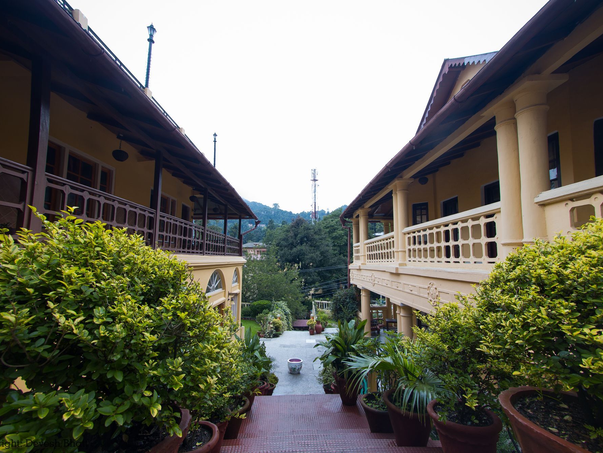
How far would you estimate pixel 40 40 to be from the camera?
2.95 metres

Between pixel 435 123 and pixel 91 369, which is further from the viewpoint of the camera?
pixel 435 123

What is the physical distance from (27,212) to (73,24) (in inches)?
72.4

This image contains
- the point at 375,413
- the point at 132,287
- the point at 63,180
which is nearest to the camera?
the point at 132,287

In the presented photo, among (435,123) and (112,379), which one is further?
(435,123)

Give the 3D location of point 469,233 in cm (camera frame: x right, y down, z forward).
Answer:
(264, 11, 453)

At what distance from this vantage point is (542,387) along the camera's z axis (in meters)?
1.99

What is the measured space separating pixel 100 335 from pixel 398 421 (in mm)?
3466

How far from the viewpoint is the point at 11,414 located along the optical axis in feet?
4.81

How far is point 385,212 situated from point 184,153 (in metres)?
11.9

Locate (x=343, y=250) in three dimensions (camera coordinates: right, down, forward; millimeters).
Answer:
(5758, 3378, 39892)

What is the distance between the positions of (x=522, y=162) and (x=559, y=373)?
2.76m

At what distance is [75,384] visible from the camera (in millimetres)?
1629

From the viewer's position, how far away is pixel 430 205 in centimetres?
990

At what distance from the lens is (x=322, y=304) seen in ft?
89.3

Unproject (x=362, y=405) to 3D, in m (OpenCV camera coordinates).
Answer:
(0.94, 2.74, 4.44)

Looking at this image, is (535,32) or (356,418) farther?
(356,418)

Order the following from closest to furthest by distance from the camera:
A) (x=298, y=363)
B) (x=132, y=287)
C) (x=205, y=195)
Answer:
(x=132, y=287)
(x=205, y=195)
(x=298, y=363)

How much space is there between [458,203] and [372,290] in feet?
13.1

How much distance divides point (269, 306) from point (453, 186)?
16872 mm

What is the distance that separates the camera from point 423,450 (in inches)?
131

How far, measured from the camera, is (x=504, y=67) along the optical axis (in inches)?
137

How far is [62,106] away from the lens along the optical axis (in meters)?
5.04
